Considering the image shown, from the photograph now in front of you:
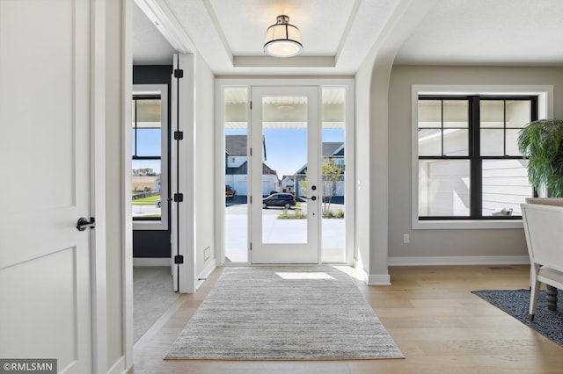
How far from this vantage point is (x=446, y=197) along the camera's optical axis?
4.14 m

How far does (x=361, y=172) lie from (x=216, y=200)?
6.27 ft

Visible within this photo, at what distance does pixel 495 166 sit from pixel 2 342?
5071 mm

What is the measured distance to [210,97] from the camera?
379 centimetres

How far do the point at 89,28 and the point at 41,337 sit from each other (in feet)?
4.68

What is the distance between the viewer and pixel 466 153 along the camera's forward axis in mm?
4109

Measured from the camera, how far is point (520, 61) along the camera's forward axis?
3828 millimetres

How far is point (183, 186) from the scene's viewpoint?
3.04m

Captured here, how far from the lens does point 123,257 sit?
178 centimetres

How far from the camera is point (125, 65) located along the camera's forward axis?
176 centimetres

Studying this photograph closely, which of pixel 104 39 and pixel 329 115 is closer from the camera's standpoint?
pixel 104 39

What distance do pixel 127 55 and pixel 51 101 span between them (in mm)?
663

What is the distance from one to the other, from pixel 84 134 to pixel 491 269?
4554 millimetres

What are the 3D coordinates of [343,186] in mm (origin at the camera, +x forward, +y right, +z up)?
(4066, 843, 6)

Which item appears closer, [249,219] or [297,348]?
[297,348]

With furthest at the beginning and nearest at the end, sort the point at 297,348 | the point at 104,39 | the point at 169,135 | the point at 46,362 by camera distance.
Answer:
the point at 169,135
the point at 297,348
the point at 104,39
the point at 46,362

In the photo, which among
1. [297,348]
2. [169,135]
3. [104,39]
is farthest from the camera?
[169,135]

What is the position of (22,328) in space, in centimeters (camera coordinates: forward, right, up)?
(114, -98, -54)

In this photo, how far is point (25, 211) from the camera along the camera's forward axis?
1162mm

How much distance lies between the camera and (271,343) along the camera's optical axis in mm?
2090

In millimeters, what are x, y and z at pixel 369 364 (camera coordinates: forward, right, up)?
(1881, 556, -1121)

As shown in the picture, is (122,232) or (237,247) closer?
(122,232)

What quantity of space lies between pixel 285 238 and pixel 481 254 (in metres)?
2.65
